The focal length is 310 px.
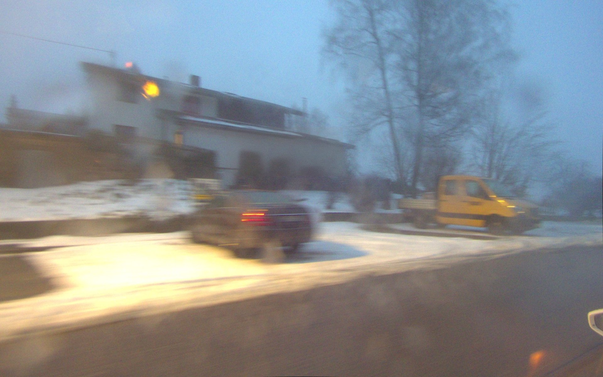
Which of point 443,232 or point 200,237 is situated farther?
point 443,232

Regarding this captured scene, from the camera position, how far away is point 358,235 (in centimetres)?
1040

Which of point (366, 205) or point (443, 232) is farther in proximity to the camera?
point (366, 205)

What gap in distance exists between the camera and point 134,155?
13.7m

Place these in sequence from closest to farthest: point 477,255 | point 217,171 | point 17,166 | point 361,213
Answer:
point 477,255 → point 17,166 → point 361,213 → point 217,171

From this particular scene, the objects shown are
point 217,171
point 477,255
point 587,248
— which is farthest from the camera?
point 217,171

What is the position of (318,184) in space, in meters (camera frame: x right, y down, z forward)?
(1.25, -0.55, 26.78)

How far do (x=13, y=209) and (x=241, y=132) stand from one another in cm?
1417

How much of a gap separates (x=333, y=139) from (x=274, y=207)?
21137 millimetres

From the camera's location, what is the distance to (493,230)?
37.1ft

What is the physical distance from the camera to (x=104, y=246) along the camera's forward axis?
8.10 meters

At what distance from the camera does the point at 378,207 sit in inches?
689

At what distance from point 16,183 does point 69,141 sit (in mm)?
2219

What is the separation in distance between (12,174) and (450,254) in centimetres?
1465

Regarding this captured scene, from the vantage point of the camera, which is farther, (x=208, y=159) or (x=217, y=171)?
(x=217, y=171)

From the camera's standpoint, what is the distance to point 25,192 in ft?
34.8

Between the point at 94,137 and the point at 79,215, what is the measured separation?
4.45 meters

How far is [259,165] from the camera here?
1844 centimetres

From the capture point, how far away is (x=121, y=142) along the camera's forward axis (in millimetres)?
13441

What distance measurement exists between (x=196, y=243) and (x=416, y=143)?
1904 cm

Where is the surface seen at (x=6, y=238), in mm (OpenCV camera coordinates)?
(-8197, 1269, 8524)

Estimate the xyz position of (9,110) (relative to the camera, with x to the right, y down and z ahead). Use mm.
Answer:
(-27021, -7119, 28423)

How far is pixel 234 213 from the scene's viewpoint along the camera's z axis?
20.3 ft
